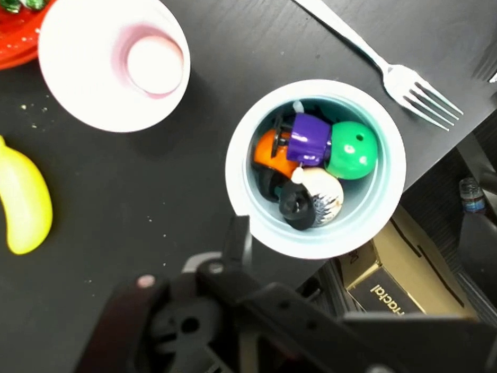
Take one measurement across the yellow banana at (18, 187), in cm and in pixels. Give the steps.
Actual span ≈ 8.9 cm
Endpoints: (4, 139), (36, 248)
Span in pixels = sqrt((36 - 4)^2 + (248 - 139)^2) = 114 px
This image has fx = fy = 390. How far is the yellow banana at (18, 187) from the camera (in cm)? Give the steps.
Distance = focal length * actual span / span in pixels = 390 * 8.9 / 114 = 30.4 cm
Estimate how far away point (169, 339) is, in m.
0.111
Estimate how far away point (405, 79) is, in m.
0.314
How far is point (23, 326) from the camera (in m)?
0.346
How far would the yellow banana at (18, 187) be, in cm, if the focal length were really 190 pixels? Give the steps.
Distance = focal length * actual span / span in pixels = 190 * 8.9 / 114 = 14.8 cm
